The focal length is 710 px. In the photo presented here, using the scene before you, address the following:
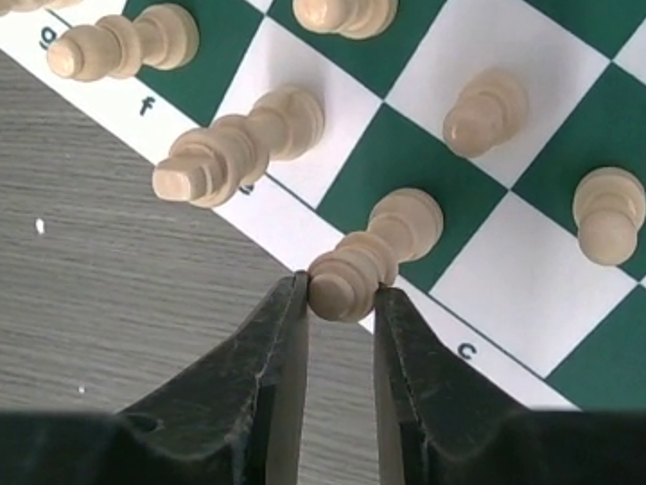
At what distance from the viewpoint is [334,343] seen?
20.4 centimetres

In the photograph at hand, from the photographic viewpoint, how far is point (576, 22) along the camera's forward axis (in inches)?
5.71

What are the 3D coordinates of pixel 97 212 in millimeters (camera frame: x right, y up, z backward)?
(-70, 9, -221)

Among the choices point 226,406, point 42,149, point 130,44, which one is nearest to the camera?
point 226,406

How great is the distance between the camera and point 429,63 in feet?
0.528

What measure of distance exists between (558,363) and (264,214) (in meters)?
0.087

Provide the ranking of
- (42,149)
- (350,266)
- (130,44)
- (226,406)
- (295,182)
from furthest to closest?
(42,149) > (295,182) > (130,44) > (350,266) > (226,406)

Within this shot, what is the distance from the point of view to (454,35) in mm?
156

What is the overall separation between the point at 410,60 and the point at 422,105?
11mm

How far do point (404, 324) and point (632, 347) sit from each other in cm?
8.1

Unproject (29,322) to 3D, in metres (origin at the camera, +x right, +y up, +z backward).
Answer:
(-0.103, -0.028, -0.253)

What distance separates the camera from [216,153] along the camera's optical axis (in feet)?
0.456

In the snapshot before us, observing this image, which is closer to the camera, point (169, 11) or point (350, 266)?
point (350, 266)

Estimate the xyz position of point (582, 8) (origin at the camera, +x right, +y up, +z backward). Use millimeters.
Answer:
(55, 49, -144)

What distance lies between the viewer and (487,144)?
0.455ft

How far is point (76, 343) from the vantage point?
9.73 inches

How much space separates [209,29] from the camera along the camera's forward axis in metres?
0.181

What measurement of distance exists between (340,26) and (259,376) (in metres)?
0.079

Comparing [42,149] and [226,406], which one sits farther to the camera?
[42,149]

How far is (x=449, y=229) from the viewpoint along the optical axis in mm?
175

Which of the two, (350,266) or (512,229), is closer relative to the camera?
(350,266)

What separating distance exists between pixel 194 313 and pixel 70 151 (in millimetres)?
62
